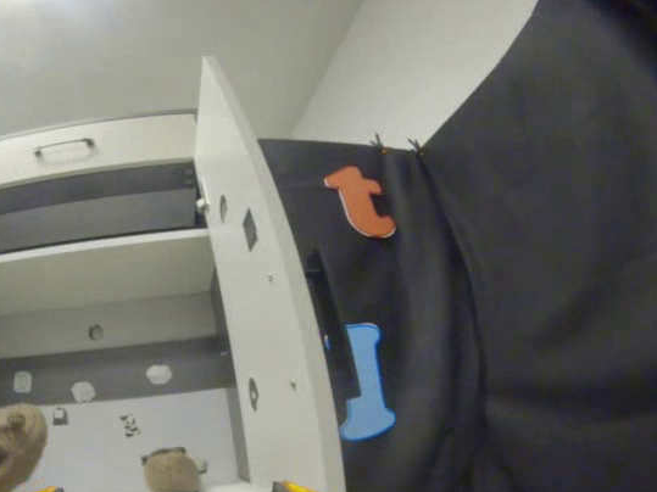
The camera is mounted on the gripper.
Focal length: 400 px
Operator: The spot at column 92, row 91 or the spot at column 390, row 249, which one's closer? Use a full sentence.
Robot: Between the spot at column 92, row 91 and the spot at column 390, row 249, the nearer to the camera turns out to be the spot at column 390, row 249.
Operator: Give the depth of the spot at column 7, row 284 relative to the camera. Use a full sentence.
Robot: The camera sees the spot at column 7, row 284 at a depth of 52.3 centimetres.
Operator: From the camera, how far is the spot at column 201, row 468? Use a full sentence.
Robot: The depth of the spot at column 201, row 468 is 60.5 centimetres.
